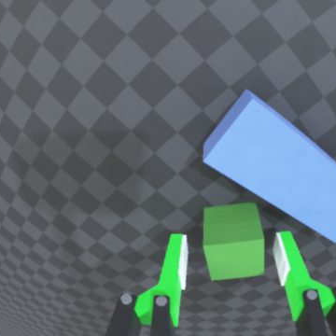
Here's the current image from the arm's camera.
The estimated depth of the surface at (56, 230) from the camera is 16 centimetres.
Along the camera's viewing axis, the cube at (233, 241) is 11 centimetres out.
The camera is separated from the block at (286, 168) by 10 centimetres.
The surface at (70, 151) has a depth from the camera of 13 centimetres.
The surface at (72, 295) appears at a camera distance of 21 centimetres.
